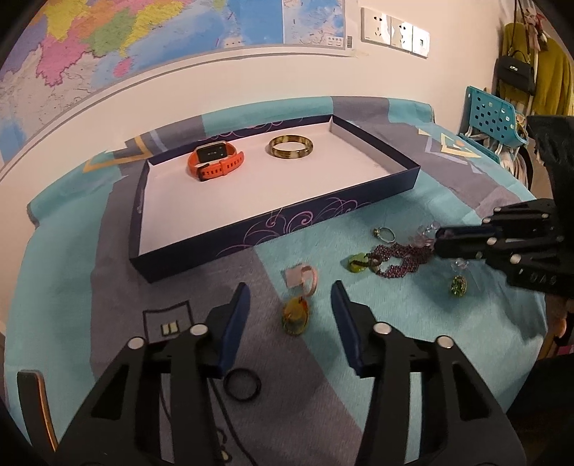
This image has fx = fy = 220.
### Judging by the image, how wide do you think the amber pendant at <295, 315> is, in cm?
Edge to edge, the amber pendant at <295, 315> spans 1.7 cm.

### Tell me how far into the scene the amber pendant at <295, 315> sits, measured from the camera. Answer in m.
The distance from the camera to the amber pendant at <295, 315> is 0.129 m.

